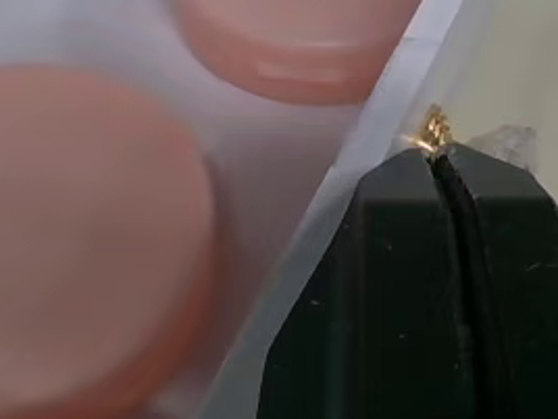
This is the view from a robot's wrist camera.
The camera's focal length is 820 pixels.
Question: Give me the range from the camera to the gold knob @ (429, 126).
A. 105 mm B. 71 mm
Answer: A

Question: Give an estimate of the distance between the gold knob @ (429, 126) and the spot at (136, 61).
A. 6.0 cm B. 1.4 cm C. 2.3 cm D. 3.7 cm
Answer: A

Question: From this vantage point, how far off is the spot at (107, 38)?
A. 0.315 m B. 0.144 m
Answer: B

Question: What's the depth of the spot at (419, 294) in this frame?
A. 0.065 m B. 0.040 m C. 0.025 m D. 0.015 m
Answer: A

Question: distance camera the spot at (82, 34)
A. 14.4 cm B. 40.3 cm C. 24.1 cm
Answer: A

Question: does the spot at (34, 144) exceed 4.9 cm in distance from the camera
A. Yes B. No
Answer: A

